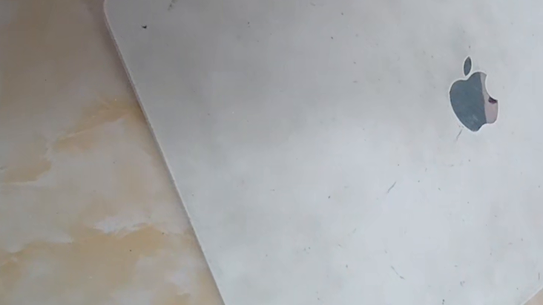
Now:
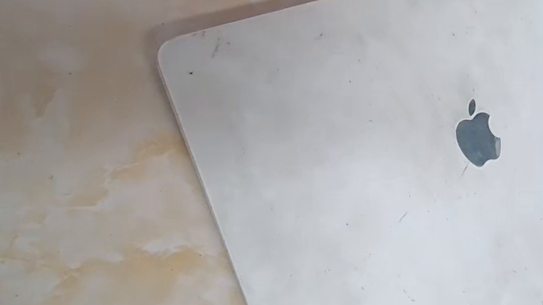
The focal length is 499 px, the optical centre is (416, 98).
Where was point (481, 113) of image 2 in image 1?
[476, 73]
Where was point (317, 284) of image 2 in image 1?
[296, 263]
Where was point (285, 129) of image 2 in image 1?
[258, 91]
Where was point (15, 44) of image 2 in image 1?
out of view
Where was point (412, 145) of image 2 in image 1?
[401, 108]
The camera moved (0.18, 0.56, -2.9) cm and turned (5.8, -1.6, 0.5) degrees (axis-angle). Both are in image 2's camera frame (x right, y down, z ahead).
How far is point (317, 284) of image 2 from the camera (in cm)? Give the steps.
Same point in image 1: (296, 263)
Lens distortion: small, but non-square pixels can throw off triangulation
Depth by eye ~ 24.0 cm
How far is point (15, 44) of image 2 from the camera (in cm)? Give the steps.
Same point in image 1: out of view, so can't triangulate
Depth by eye ~ 21.9 cm
